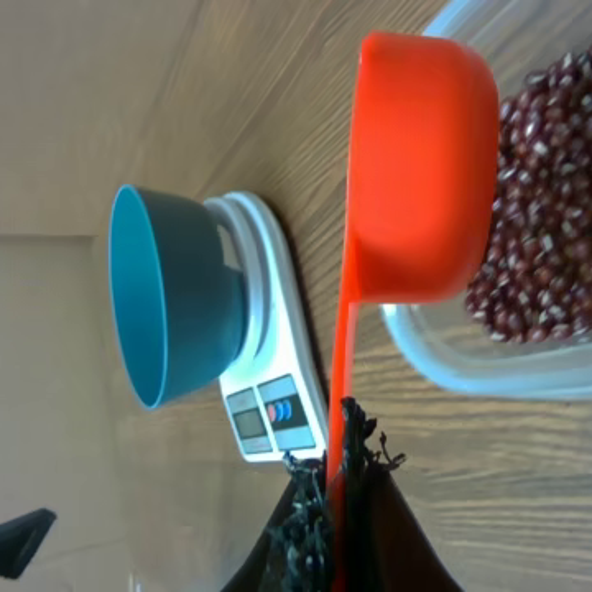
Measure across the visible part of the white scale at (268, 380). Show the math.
Actual span ~ 20.1 cm
Edges: (224, 196), (286, 451)
Span in the image = sqrt((286 - 224)**2 + (451 - 196)**2) = 262 px
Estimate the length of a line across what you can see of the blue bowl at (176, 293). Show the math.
Actual span ~ 13.8 cm
Edges: (165, 194), (190, 392)
Span in the image = sqrt((190 - 165)**2 + (392 - 194)**2) = 200 px
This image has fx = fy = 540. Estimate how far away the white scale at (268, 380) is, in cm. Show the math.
Depth = focal length * actual span / span in the image = 540 * 20.1 / 262 = 41.4 cm
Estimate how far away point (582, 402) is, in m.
0.218
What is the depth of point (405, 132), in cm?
9.9
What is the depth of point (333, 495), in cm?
7.7
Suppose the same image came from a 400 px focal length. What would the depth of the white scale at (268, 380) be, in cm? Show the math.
Depth = focal length * actual span / span in the image = 400 * 20.1 / 262 = 30.7 cm
